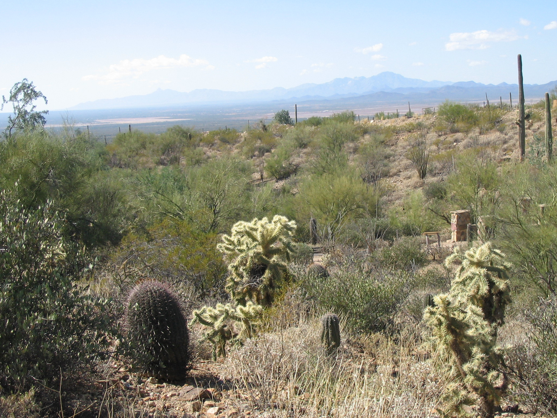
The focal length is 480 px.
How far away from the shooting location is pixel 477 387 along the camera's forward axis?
3.41 m

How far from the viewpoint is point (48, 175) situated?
39.4 ft

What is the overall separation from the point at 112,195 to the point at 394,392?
41.6ft

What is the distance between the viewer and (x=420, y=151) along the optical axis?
79.5 feet

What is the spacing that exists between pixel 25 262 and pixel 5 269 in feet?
0.49

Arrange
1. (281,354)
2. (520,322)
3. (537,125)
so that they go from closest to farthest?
(281,354), (520,322), (537,125)

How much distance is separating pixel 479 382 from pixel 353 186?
544 inches

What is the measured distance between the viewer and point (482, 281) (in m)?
3.77

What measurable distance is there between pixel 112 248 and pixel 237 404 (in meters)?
8.12

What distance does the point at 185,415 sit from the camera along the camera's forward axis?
3.64 meters

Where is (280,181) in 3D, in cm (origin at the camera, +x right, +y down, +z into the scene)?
(10, -159, 2715)

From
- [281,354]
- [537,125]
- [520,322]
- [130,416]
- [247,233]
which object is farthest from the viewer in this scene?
[537,125]

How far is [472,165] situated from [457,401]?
1418cm

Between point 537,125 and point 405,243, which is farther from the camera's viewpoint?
point 537,125

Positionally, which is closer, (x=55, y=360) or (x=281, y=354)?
(x=55, y=360)

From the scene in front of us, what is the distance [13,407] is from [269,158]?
2896 cm

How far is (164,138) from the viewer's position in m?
36.6

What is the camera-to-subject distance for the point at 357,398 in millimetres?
3228

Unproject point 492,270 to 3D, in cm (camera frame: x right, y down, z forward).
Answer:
(175, 50, 388)

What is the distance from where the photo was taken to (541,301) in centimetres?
514

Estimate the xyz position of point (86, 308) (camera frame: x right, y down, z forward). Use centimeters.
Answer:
(-145, 75, 365)

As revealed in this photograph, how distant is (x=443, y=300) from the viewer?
3.46 m

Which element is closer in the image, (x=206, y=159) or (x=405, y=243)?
(x=405, y=243)
